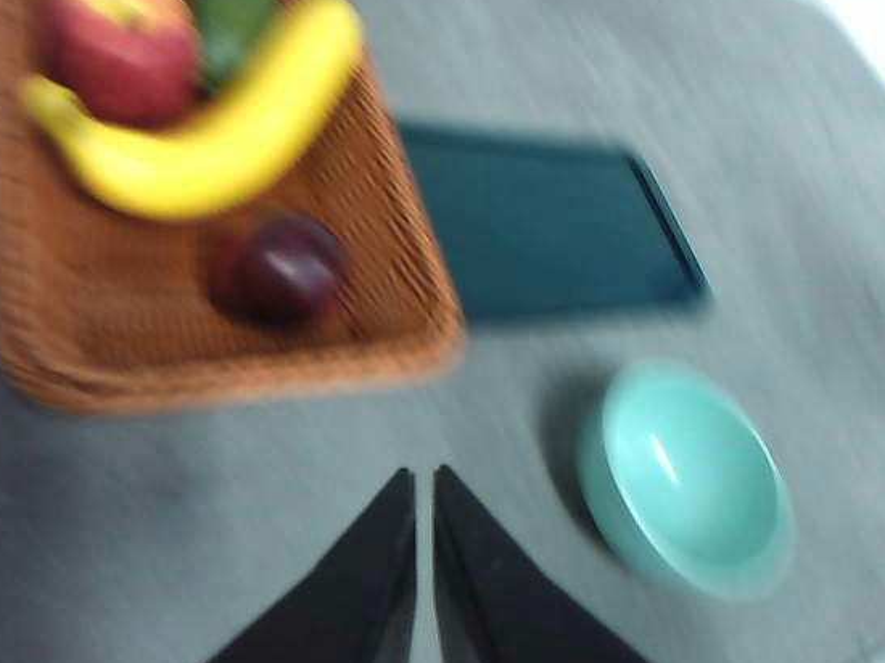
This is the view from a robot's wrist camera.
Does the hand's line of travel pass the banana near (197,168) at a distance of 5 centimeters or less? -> No
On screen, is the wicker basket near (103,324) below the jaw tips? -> No.
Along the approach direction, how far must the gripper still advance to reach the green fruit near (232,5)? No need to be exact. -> 32 centimeters ahead.
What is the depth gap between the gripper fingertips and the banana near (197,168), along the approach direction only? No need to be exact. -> About 24 centimeters.
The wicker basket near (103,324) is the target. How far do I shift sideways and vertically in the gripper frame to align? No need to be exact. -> It's 15 centimeters to the left and 5 centimeters down.
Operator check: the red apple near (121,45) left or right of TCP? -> Looks like left.
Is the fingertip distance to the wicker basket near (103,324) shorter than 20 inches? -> Yes
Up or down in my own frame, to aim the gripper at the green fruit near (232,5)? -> In the gripper frame, pointing straight at the green fruit near (232,5) requires the gripper to move up.
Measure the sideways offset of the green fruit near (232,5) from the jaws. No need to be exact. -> 11 centimeters to the left.
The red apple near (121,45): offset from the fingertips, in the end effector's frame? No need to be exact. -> Measured from the fingertips in the gripper frame, the red apple near (121,45) lies 14 centimeters to the left, 7 centimeters up and 25 centimeters forward.
